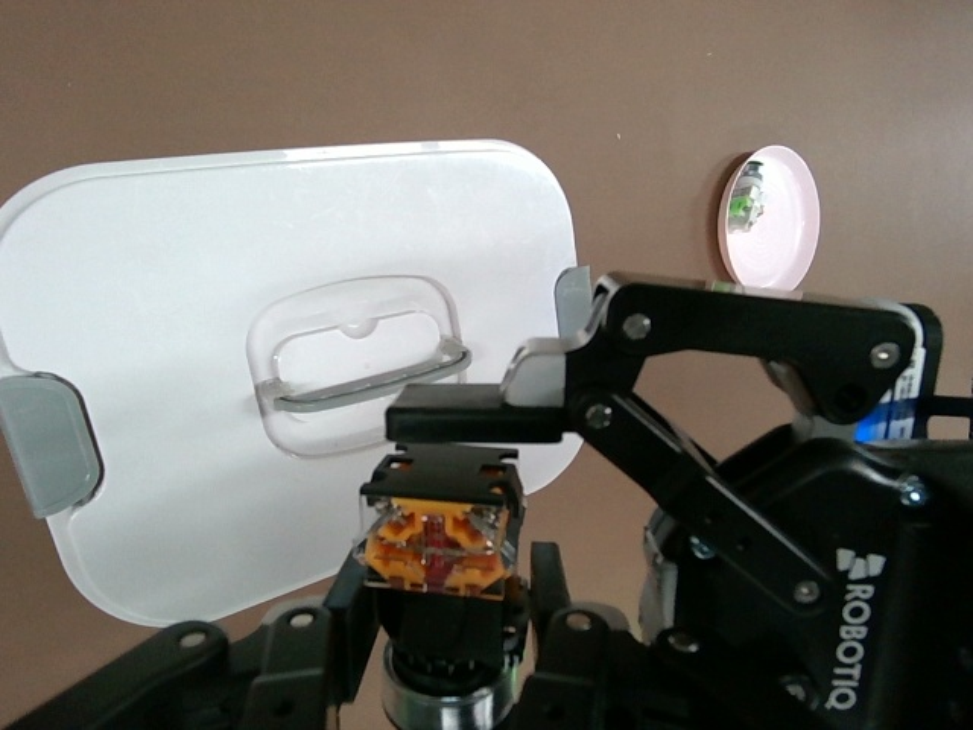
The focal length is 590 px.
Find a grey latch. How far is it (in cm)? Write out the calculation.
Position in the image: (46, 426)
Opposite edges: (25, 375), (76, 503)
Size in pixels = √((76 - 25)² + (503 - 375)²) = 138 px
Actual size ≈ 6.2 cm
Distance = focal length × actual size / size in pixels = 590 × 6.2 / 138 = 26.5 cm
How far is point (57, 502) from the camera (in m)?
0.267
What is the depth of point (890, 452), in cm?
12.4
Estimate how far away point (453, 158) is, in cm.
34.7
